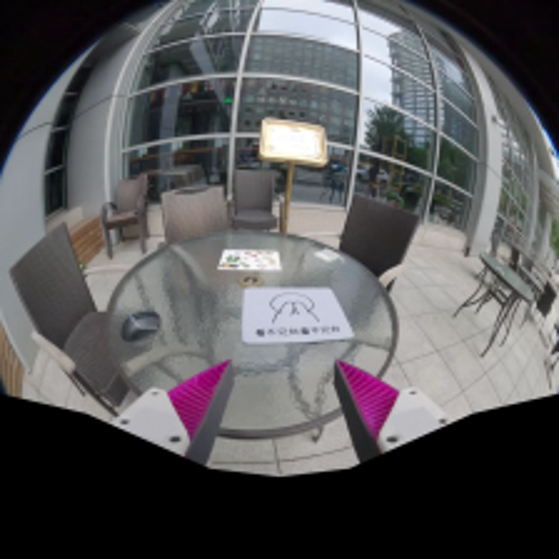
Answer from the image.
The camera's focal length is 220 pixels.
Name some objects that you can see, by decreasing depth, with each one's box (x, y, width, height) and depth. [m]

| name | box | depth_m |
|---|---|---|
| brown wicker chair | [232, 170, 45, 60] | 2.597 |
| green tree | [364, 107, 68, 63] | 2.544 |
| brown wicker chair | [100, 175, 47, 82] | 2.370 |
| brown wicker chair | [162, 187, 68, 58] | 1.448 |
| brown wicker chair | [339, 195, 80, 94] | 1.349 |
| gold sign stand | [260, 117, 69, 118] | 1.168 |
| white patterned paper | [217, 250, 65, 22] | 0.793 |
| black computer mouse | [122, 312, 38, 30] | 0.420 |
| metal patio table | [107, 232, 292, 207] | 0.368 |

